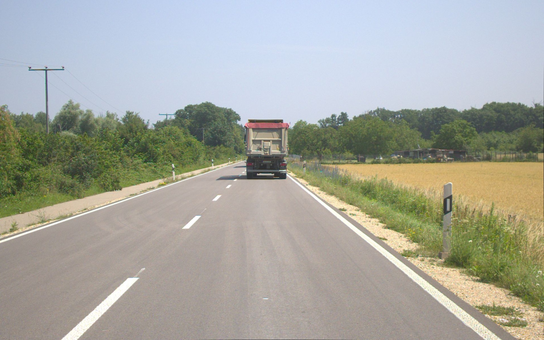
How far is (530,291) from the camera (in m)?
10.9

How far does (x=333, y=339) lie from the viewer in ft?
26.4

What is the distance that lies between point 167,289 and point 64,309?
1.52 metres

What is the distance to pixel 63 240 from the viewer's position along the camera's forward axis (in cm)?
1822

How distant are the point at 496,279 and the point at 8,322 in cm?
609

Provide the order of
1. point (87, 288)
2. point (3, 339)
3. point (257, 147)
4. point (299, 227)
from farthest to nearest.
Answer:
point (257, 147) → point (299, 227) → point (87, 288) → point (3, 339)

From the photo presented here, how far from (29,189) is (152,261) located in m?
25.1

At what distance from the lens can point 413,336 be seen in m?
8.23

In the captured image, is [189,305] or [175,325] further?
[189,305]

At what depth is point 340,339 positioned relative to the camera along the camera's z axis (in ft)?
26.6

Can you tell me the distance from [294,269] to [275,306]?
10.3ft

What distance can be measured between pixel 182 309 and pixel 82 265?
177 inches

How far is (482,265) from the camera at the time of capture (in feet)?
45.1

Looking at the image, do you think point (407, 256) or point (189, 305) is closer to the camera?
point (189, 305)

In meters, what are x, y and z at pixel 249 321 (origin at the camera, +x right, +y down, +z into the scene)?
(-0.19, 1.41, 8.89)

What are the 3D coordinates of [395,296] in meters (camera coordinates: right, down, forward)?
(1.35, 1.40, 10.52)

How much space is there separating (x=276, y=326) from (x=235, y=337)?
0.59 meters

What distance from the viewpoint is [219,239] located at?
1725 cm

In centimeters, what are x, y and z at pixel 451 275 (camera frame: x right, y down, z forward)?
(240, 143, 1286)

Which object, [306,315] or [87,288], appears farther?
[87,288]

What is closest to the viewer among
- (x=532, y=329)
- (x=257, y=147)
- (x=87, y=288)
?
(x=532, y=329)

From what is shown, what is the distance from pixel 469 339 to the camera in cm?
816

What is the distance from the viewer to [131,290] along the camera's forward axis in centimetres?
1093
